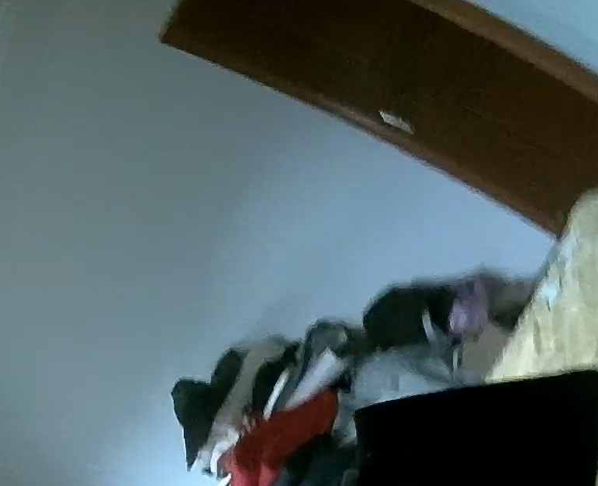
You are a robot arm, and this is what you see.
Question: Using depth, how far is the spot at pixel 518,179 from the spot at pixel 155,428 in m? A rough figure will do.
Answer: 2.1

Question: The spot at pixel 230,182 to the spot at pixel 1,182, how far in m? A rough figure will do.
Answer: 1.3

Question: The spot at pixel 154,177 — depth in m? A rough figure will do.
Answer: 2.7

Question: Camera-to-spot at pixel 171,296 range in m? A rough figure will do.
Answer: 2.7

